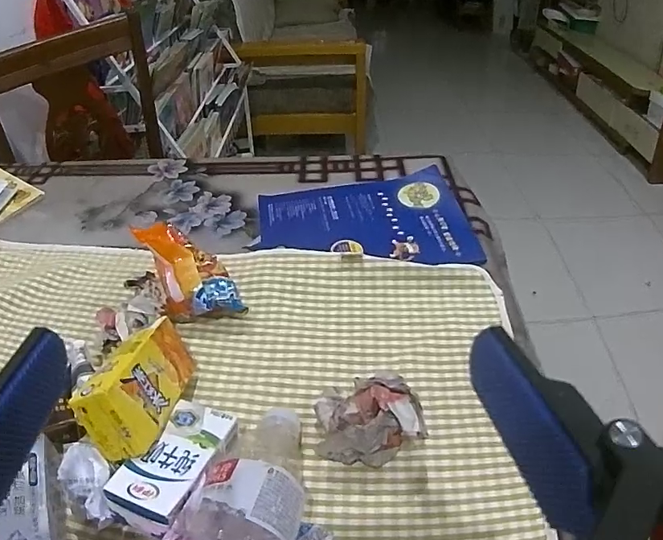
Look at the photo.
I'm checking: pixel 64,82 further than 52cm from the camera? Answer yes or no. Yes
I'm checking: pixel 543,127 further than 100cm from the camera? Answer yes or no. Yes
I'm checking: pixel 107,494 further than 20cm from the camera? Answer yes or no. Yes
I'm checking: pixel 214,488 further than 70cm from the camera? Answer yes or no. No
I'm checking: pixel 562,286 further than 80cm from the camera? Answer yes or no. Yes
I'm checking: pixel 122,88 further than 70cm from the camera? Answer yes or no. Yes
